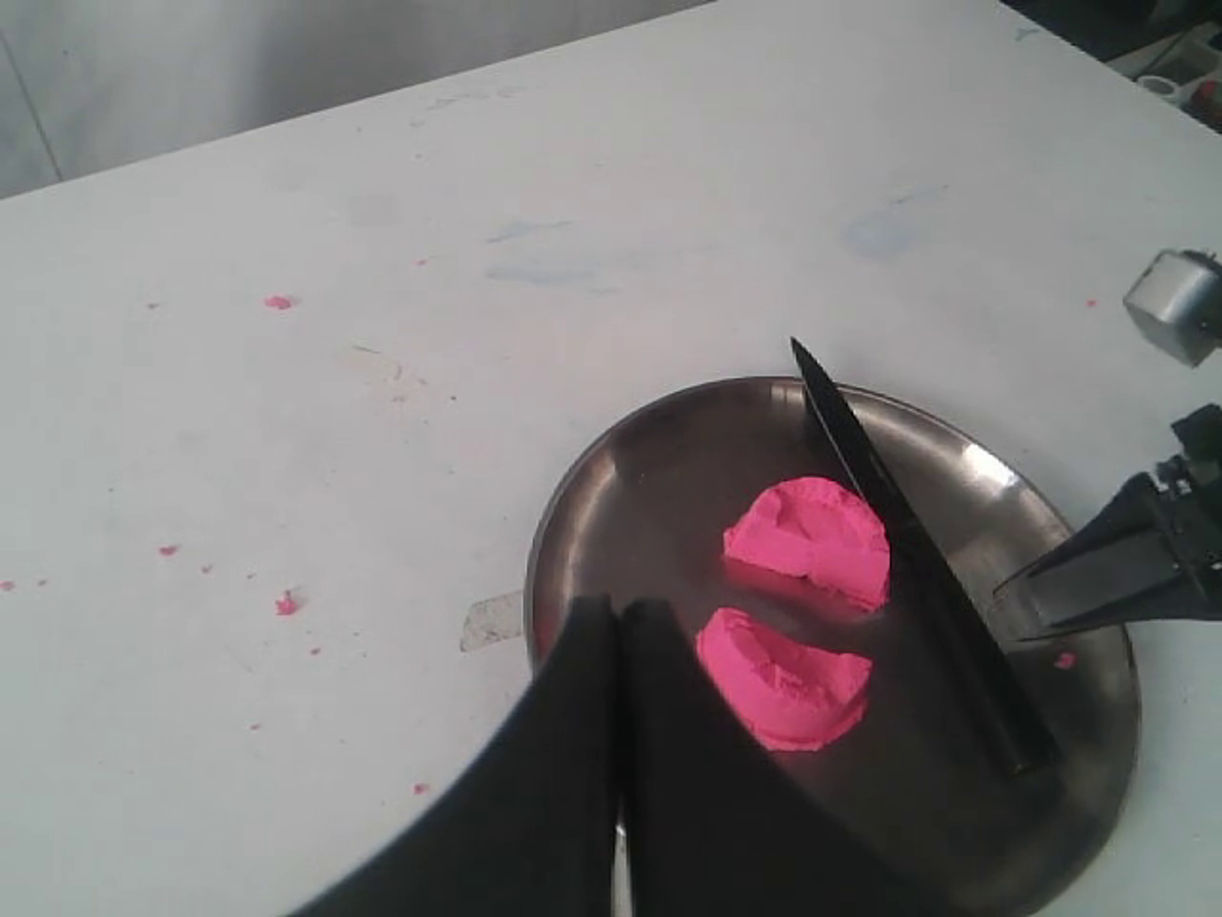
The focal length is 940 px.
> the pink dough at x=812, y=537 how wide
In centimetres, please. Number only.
6.5
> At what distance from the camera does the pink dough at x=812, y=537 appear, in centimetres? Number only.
42.6
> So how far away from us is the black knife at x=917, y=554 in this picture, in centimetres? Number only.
41.9
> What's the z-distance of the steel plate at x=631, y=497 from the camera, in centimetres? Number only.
46.0
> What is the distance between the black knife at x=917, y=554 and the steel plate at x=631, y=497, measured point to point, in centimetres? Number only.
13.4
